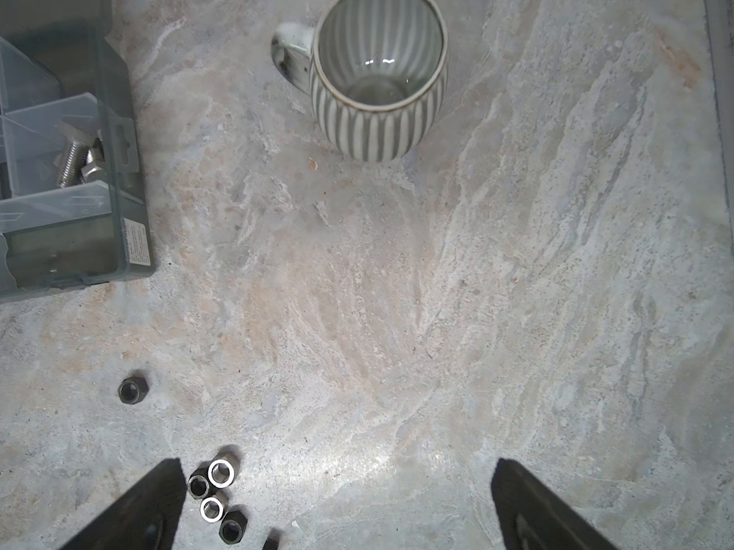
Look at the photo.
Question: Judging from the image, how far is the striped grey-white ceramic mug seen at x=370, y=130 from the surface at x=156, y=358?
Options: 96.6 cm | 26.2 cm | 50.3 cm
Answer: 26.2 cm

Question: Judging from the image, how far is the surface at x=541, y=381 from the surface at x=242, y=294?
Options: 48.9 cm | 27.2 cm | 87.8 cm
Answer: 27.2 cm

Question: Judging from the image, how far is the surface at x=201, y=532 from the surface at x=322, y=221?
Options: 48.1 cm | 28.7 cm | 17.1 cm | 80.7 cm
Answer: 28.7 cm

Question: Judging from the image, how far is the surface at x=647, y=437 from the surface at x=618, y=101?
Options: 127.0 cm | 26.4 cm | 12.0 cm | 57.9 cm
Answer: 26.4 cm

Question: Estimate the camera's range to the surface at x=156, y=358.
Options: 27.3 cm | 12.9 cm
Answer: 27.3 cm

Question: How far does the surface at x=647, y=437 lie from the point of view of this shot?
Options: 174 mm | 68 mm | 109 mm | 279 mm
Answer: 279 mm

